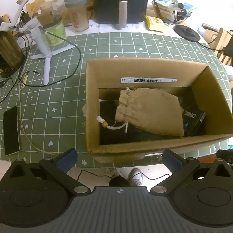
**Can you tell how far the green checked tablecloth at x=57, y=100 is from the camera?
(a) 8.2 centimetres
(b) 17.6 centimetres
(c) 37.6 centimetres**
c

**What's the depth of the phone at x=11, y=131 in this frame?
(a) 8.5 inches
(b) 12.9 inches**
b

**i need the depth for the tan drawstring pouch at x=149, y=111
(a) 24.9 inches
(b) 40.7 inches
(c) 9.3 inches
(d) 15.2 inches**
c

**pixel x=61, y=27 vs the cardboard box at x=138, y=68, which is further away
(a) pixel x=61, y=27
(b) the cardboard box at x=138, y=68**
a

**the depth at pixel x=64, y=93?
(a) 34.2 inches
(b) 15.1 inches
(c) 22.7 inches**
b

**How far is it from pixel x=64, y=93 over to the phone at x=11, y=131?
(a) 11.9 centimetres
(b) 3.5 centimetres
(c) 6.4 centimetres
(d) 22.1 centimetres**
d

